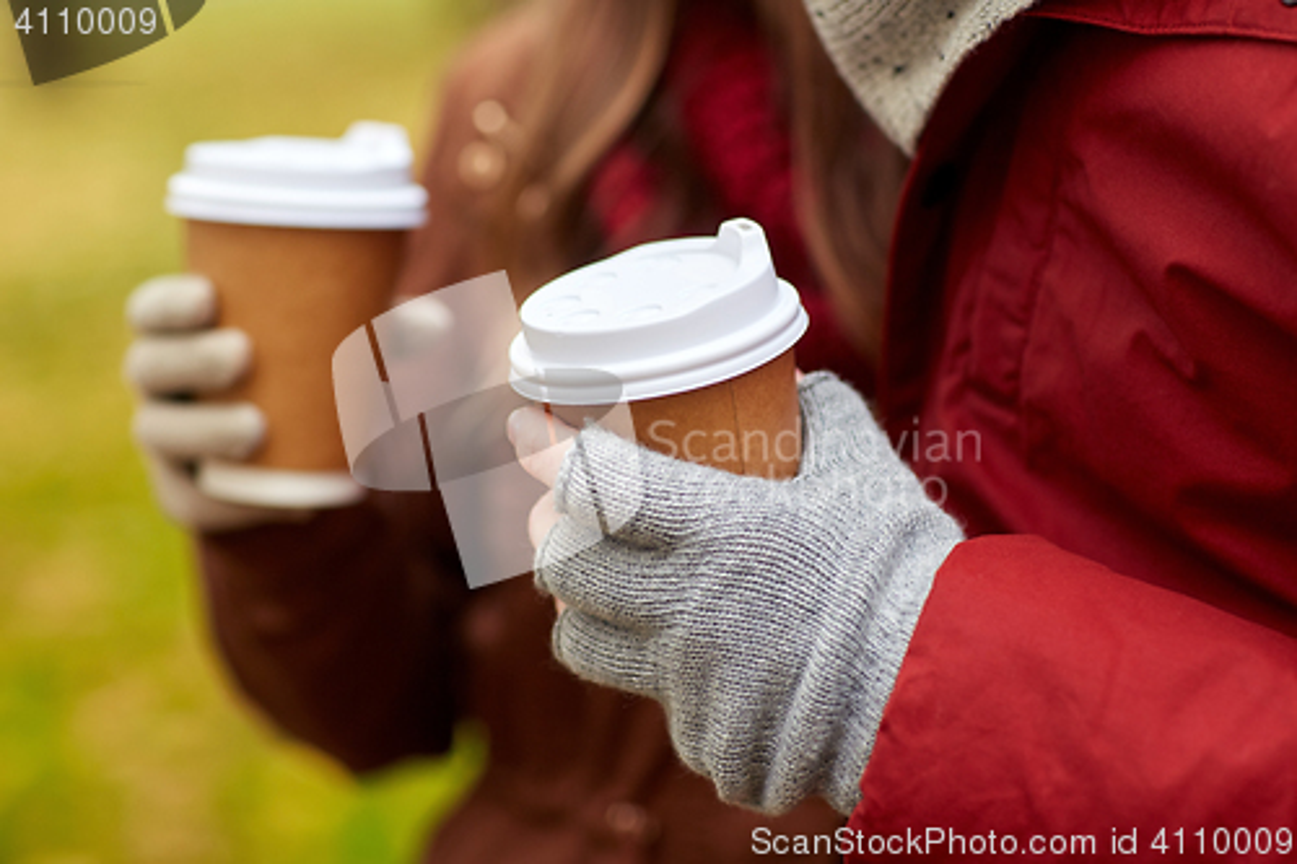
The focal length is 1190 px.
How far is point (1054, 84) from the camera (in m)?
0.374
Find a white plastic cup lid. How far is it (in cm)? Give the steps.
Position in the image: (657, 320)
Opposite edges: (509, 359), (792, 286)
Apparent span = √((792 − 509)² + (359 − 286)²) = 292 px
True span ≈ 8.5 cm
Distance from the camera = focal length × true span / apparent span = 1190 × 8.5 / 292 = 34.6 cm
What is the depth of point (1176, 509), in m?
0.351
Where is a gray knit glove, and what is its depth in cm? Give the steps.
Position in the image: (750, 598)
Opposite edges: (559, 509), (901, 660)
Apparent span = √((901 − 559)² + (660 − 509)²) = 374 px
True span ≈ 10.9 cm
Distance from the camera = focal length × true span / apparent span = 1190 × 10.9 / 374 = 34.7 cm
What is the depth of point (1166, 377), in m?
0.345
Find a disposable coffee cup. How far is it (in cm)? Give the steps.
Position in the image: (297, 286)
Opposite edges: (281, 504), (307, 138)
Apparent span = √((307 − 281)² + (504 − 138)²) = 367 px
True span ≈ 14.0 cm
Distance from the camera = focal length × true span / apparent span = 1190 × 14.0 / 367 = 45.4 cm
